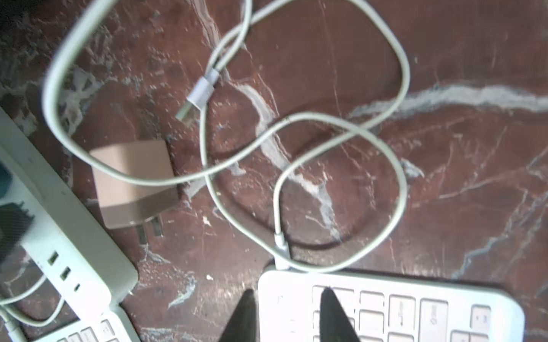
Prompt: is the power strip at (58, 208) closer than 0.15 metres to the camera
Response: No.

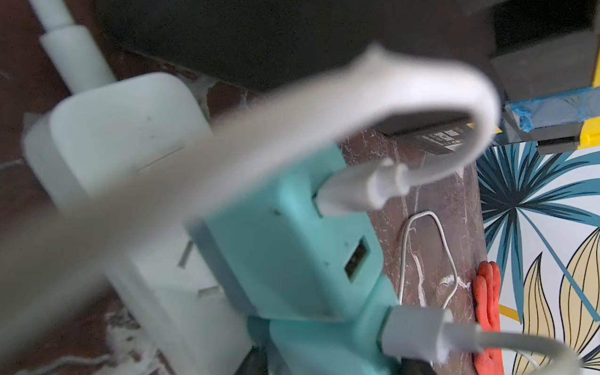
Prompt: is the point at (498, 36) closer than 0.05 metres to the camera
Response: No.

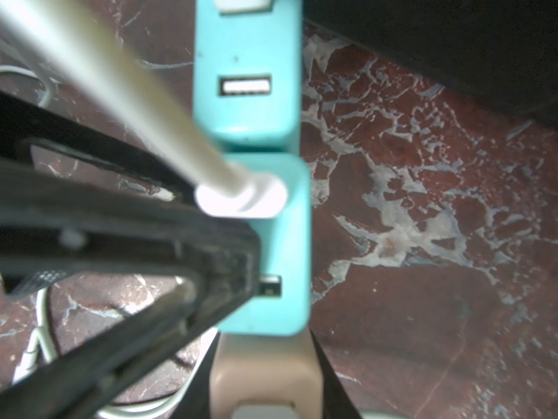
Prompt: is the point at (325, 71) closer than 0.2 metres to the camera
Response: Yes.

